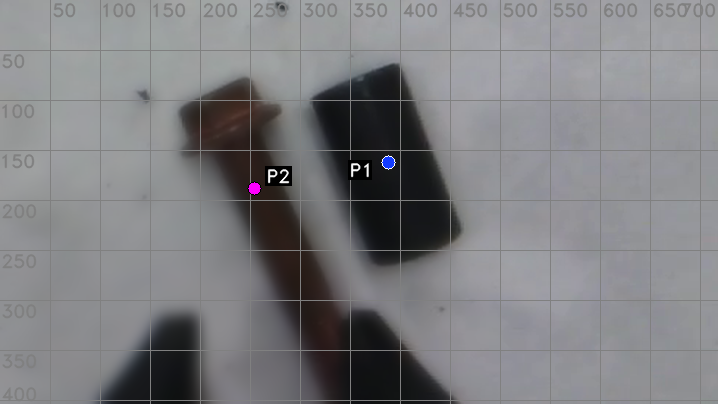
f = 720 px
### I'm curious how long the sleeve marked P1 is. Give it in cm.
Roughly 3.4 cm.

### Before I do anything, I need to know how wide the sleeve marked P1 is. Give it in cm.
Something like 1.7 cm.

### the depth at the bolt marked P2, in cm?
About 13.0 cm from the camera.

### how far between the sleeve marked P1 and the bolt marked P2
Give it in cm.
I get 2.4 cm.

